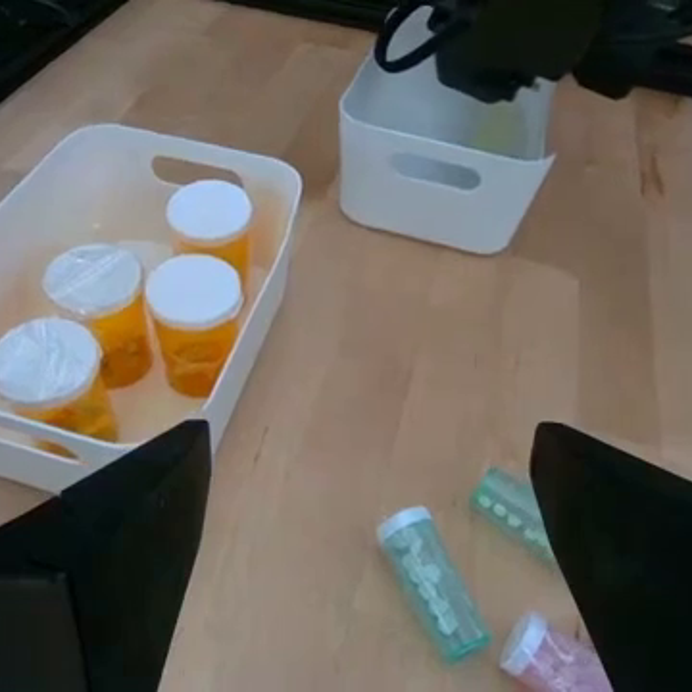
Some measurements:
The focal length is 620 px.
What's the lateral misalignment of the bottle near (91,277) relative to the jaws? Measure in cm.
11.6 left
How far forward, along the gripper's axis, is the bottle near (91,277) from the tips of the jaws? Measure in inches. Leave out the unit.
7.5
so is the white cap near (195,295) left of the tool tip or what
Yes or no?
Yes
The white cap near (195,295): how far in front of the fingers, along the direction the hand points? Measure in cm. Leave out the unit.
18.8
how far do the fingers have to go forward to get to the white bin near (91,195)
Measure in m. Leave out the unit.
0.283
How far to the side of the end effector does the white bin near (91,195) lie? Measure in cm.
14.4 left
